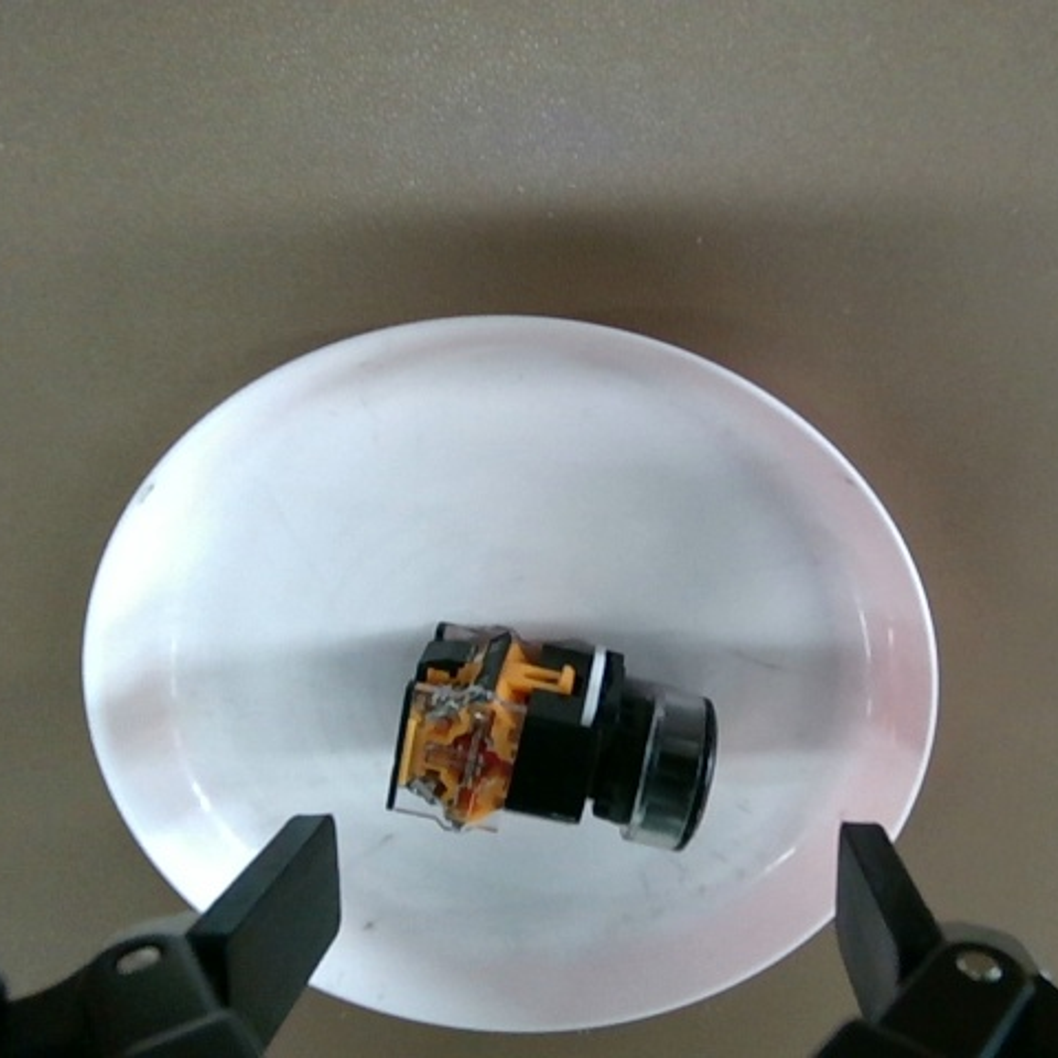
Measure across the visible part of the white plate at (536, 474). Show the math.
Actual size ≈ 18.2 cm
Edge pixels: (84, 674), (935, 674)
Apparent size = 935 - 84 = 851 px
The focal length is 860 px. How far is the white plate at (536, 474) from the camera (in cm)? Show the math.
Depth = focal length * actual size / apparent size = 860 * 18.2 / 851 = 18.4 cm
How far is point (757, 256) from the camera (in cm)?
17.0
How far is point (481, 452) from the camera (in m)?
0.179
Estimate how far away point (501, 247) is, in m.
0.167
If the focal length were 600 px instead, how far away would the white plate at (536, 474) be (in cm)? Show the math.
Depth = focal length * actual size / apparent size = 600 * 18.2 / 851 = 12.8 cm
